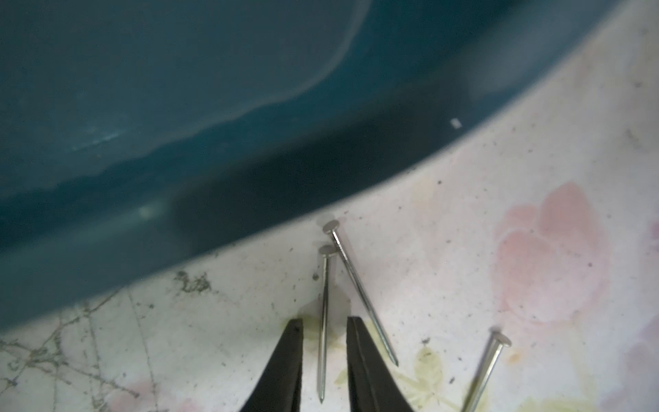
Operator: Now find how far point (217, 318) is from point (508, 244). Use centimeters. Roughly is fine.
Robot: It's about 12 cm.
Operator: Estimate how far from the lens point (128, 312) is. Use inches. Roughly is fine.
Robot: That's 4 in.
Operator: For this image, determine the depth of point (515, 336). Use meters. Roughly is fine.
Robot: Roughly 0.11 m.
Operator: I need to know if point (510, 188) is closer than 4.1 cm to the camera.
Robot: no
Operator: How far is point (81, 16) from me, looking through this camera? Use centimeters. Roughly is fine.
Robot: Roughly 7 cm from the viewpoint.
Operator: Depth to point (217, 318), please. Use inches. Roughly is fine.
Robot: Somewhere near 4 in.
